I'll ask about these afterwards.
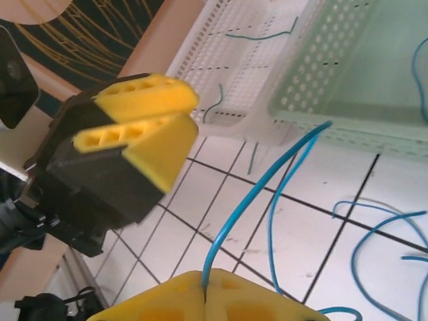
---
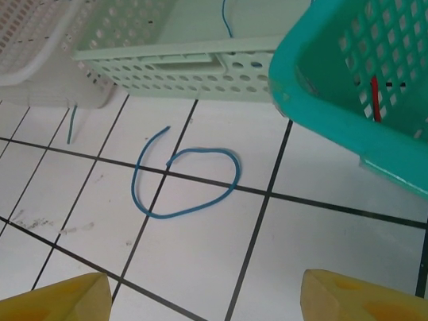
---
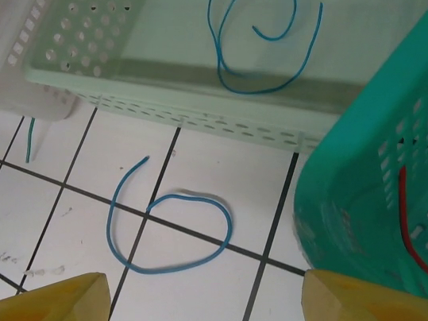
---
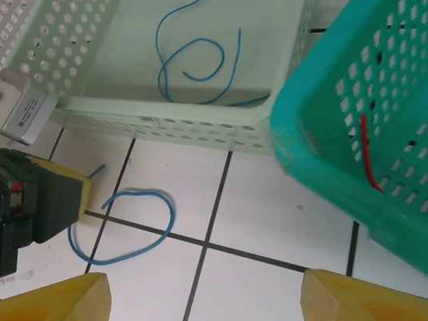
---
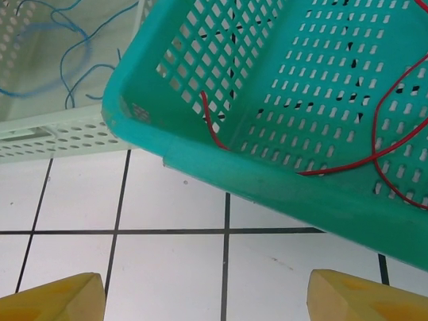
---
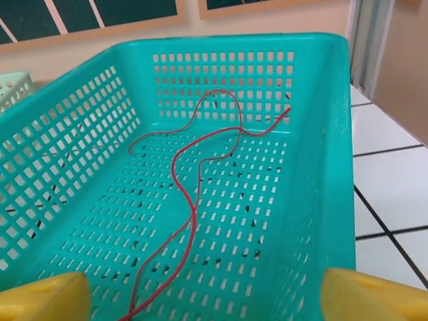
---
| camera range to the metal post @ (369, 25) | 46.7 cm |
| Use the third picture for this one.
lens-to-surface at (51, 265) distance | 26.6 cm |
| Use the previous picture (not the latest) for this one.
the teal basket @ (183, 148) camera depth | 14.7 cm |
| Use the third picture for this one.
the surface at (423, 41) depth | 11.7 cm |
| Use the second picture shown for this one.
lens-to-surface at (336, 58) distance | 15.9 cm |
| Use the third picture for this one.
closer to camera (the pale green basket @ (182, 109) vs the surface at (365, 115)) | the surface at (365, 115) |
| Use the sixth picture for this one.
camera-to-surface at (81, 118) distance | 30.8 cm |
